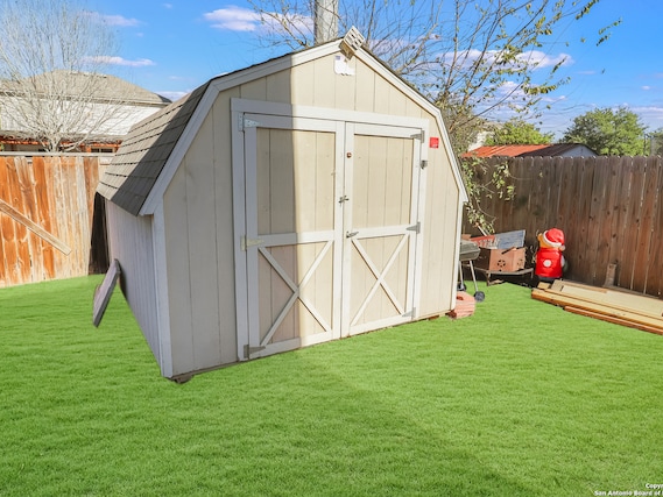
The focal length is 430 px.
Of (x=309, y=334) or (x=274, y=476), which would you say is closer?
(x=274, y=476)

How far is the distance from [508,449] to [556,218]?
5276 mm

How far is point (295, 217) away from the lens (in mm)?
4044

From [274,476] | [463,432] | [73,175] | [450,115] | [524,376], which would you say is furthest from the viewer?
[450,115]

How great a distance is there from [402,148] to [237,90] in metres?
1.92

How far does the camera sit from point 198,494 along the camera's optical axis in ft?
7.76

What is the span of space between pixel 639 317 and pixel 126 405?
5.67 metres

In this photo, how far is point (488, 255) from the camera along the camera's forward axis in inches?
272

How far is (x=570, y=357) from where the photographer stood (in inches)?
170

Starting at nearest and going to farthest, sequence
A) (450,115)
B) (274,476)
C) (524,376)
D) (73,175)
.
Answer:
(274,476) < (524,376) < (73,175) < (450,115)

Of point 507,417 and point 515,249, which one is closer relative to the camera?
point 507,417

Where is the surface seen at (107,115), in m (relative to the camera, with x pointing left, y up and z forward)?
(8.65, 5.13, 16.49)

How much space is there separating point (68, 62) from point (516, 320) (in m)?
15.9

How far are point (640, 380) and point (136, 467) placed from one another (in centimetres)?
408

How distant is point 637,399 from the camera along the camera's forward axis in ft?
11.5

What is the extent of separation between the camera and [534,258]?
289 inches

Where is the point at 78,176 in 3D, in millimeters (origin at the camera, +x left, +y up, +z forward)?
(4049, 1156, 6821)

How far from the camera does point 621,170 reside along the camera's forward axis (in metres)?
6.23

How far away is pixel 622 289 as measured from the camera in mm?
6275

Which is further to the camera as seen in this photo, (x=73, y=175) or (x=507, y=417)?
(x=73, y=175)

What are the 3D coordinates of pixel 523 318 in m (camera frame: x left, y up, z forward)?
(-2.44, -0.89, 5.54)

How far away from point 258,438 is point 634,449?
2.45m

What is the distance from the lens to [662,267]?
5.84 metres
